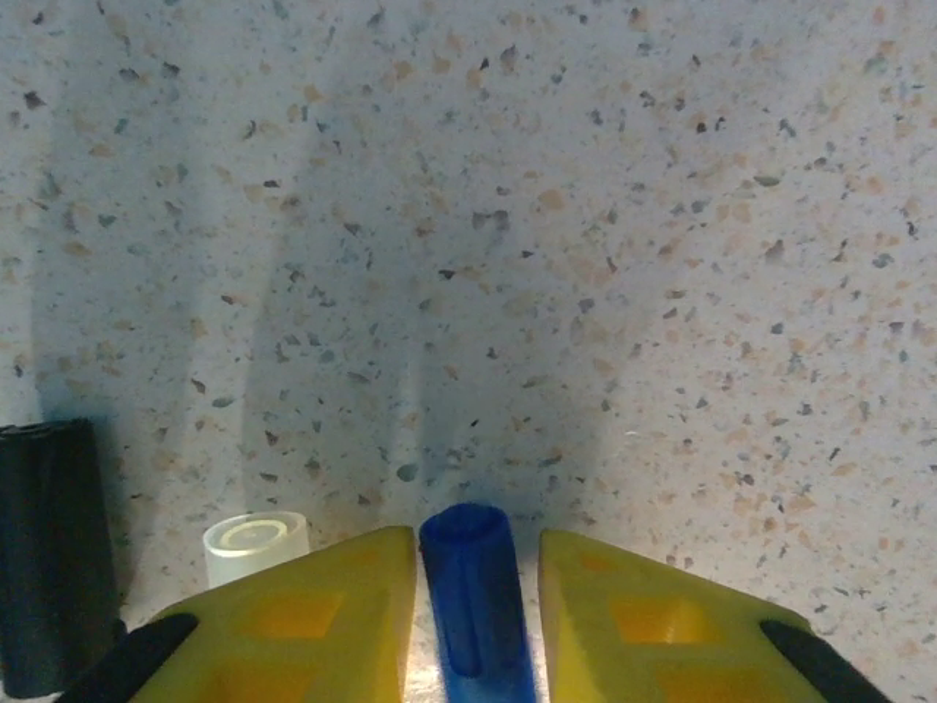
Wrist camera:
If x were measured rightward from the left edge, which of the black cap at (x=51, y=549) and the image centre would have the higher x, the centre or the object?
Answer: the centre
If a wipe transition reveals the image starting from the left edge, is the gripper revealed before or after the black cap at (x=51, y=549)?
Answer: after
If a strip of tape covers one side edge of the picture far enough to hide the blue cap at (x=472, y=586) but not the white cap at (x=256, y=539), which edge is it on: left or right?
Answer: right
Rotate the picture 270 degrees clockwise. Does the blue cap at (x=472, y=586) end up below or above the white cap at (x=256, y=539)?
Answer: above
